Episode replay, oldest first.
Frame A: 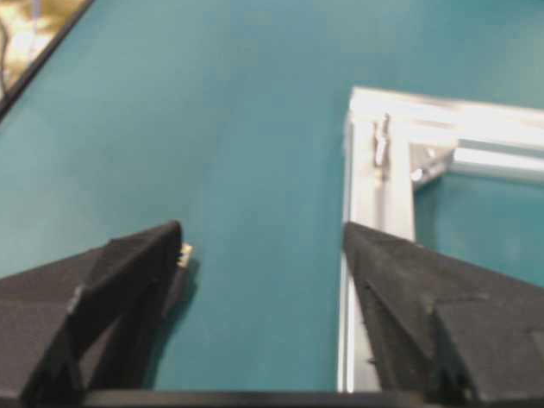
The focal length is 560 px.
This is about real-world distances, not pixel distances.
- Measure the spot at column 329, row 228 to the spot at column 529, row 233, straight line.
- Roughly 4.1 inches in a straight line.
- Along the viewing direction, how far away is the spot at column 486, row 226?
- Maybe 11.4 inches.
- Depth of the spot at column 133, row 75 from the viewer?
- It's 13.9 inches away.
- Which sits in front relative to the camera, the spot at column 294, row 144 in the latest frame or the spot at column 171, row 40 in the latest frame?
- The spot at column 294, row 144 in the latest frame is in front.
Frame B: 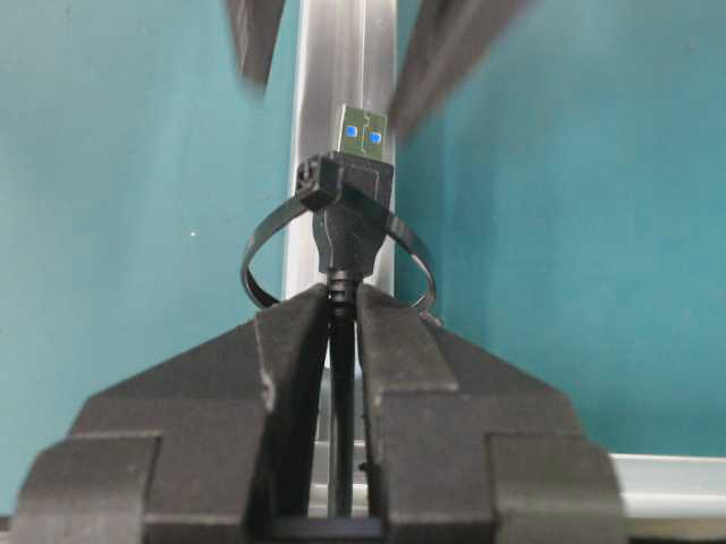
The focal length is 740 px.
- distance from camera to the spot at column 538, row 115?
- Maybe 10.2 inches.
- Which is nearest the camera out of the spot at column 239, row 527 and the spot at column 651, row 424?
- Going with the spot at column 239, row 527.
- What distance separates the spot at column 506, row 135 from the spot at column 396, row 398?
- It's about 7.4 inches.
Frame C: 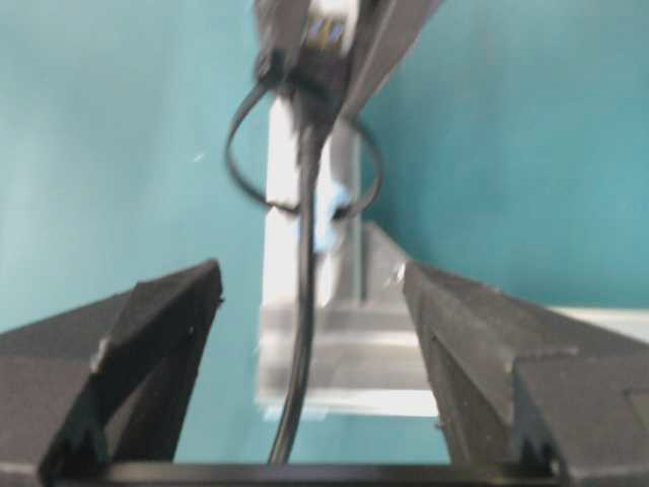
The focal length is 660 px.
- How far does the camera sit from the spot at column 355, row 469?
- I'd estimate 2.7 inches.
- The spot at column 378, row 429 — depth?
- Roughly 8.6 inches from the viewpoint.
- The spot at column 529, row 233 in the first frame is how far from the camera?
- It's 11.3 inches away.
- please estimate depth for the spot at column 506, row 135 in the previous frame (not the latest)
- Somewhere near 10.0 inches.
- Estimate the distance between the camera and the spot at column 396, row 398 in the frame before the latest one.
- I'd estimate 3.3 inches.
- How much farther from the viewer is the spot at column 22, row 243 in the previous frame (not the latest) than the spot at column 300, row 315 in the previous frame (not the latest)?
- I'd say 3.6 inches.
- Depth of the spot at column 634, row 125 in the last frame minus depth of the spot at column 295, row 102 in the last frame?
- About 4.2 inches further away.
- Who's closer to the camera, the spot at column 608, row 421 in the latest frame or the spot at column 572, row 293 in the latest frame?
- Pretty sure it's the spot at column 608, row 421 in the latest frame.
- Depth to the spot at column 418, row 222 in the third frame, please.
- 9.7 inches from the camera.
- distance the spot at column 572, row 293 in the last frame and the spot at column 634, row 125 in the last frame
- They're about 3.1 inches apart.
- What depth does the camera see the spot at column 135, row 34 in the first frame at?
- I'd estimate 15.1 inches.
